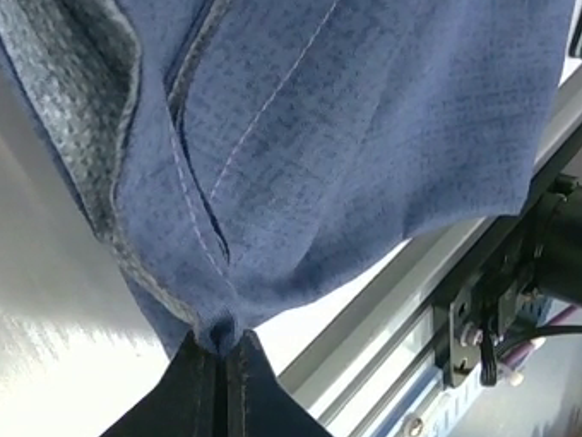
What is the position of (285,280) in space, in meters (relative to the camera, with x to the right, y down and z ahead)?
(-0.002, 0.019, 0.205)

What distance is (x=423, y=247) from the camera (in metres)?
0.293

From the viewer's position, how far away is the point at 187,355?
0.122 m

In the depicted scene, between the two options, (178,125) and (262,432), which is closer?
(262,432)

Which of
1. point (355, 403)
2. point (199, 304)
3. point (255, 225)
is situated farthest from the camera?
point (355, 403)

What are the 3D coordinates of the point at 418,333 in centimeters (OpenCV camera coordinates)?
(5.9, 5.4, 32.0)

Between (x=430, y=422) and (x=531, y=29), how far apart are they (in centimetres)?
20.7

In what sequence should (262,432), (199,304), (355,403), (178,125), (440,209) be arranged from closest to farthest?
(262,432)
(199,304)
(178,125)
(440,209)
(355,403)

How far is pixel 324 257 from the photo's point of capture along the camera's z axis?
0.222 m

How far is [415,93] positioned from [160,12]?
11.6 cm

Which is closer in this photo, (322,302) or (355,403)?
(322,302)

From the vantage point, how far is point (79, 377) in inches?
6.16

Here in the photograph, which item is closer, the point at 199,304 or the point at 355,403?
the point at 199,304

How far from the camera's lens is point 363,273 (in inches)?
9.46

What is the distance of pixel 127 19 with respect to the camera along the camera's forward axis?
4.69 inches

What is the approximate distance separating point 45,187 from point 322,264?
0.108 meters

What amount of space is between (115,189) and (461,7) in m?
0.160

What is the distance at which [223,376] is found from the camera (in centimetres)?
11.2

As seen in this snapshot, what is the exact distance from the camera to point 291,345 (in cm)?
23.1

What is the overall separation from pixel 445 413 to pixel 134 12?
1.016 feet

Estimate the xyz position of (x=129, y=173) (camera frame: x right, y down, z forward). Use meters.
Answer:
(-0.031, -0.008, 0.124)

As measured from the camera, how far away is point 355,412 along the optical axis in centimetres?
29.1

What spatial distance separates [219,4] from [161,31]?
1.8 cm
